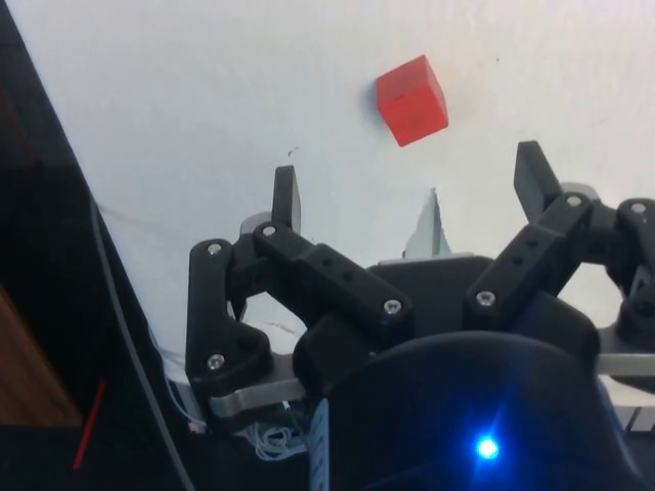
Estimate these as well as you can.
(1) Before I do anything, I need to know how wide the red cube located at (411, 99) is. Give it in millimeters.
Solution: 58 mm
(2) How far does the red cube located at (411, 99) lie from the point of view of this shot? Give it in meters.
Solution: 0.535 m from the camera.
